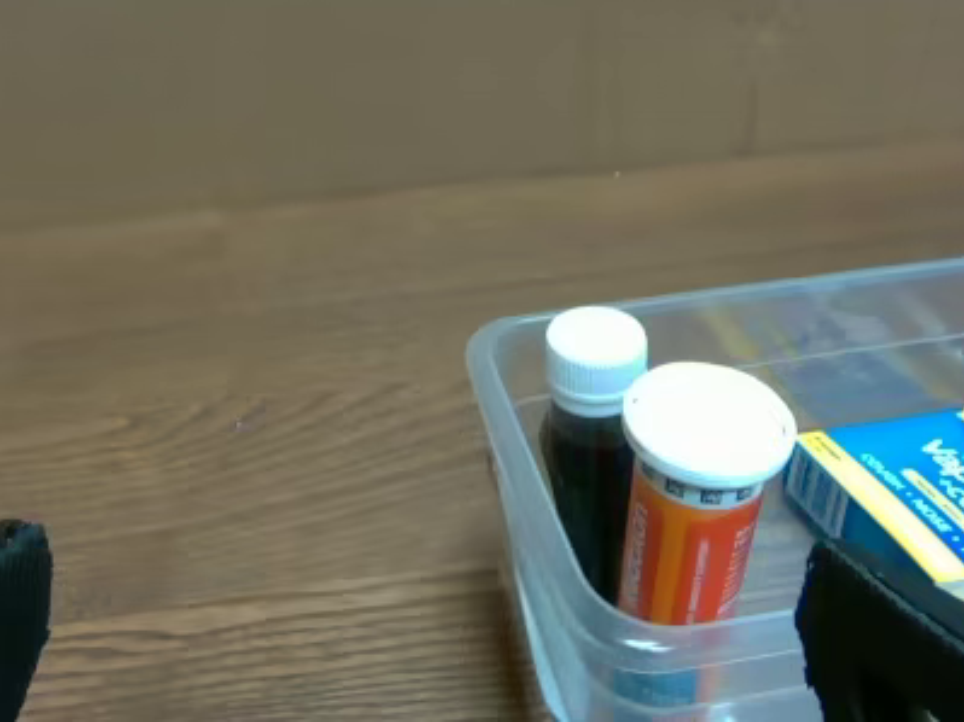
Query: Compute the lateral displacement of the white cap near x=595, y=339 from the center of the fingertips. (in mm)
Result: right 51
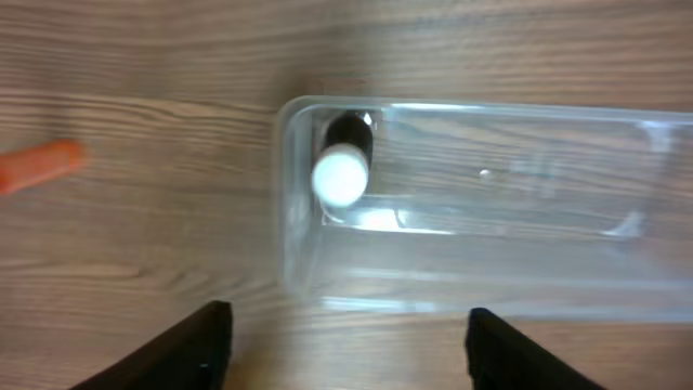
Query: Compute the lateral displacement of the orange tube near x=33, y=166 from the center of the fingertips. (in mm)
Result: left 229
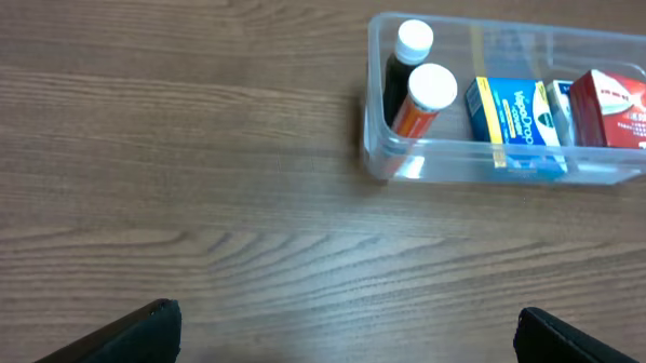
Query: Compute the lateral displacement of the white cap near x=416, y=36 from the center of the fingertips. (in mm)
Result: right 56
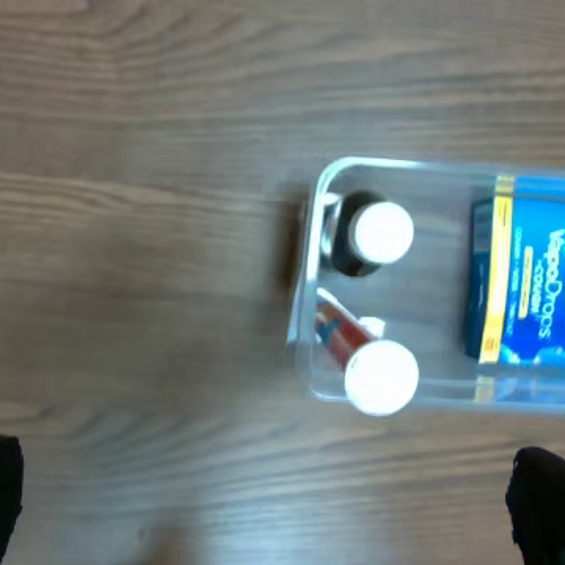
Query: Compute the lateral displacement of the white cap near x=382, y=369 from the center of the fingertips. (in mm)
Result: right 54
